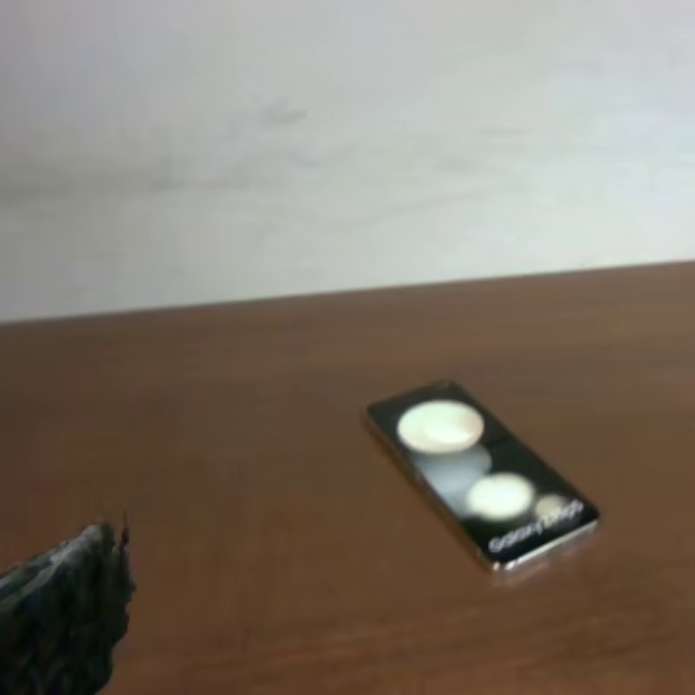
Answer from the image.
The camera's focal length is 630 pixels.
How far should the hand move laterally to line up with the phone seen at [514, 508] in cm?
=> right: 4.7
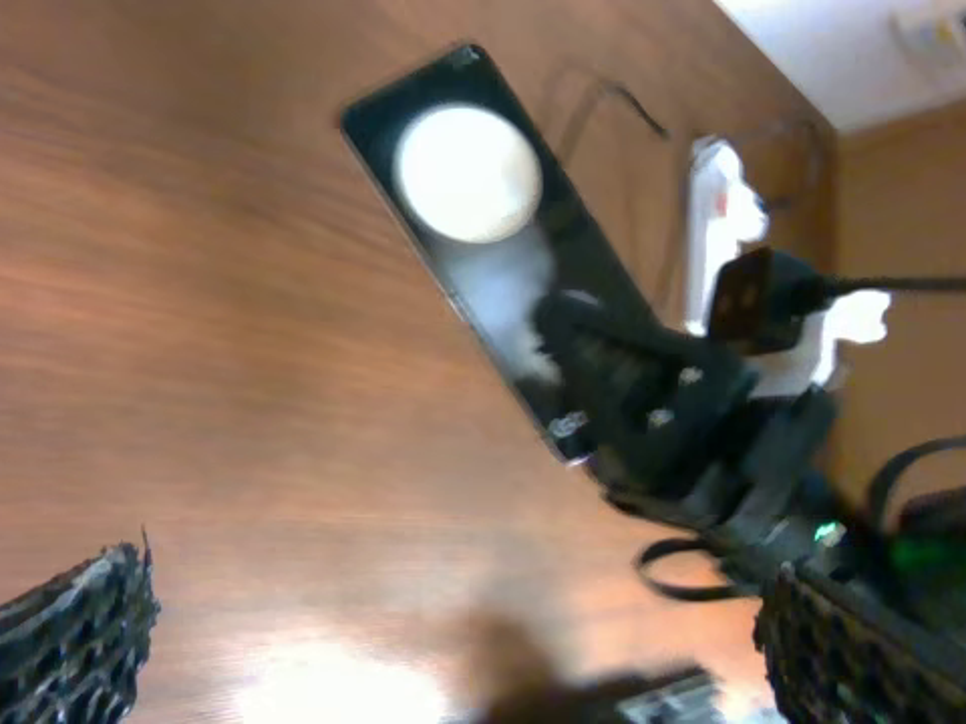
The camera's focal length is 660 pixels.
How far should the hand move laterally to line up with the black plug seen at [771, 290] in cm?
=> right: 12.7
